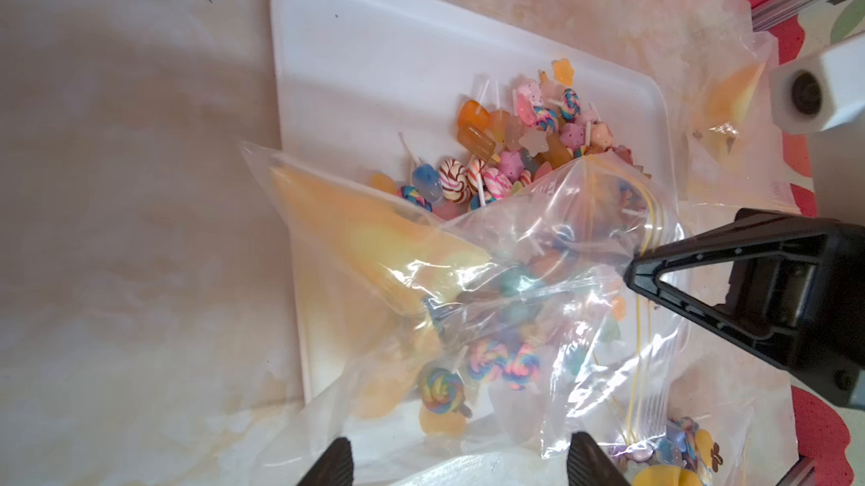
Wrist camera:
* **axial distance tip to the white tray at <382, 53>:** 0.177 m.
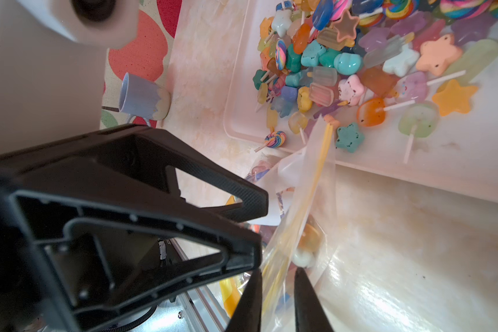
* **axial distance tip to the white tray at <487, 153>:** 0.048 m.
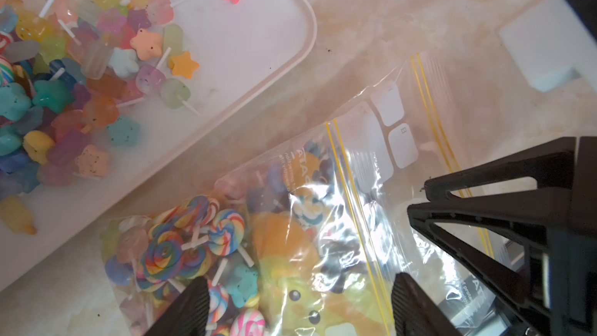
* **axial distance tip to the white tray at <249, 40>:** 0.176 m.
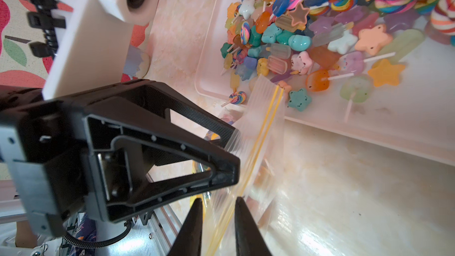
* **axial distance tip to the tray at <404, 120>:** 0.054 m.
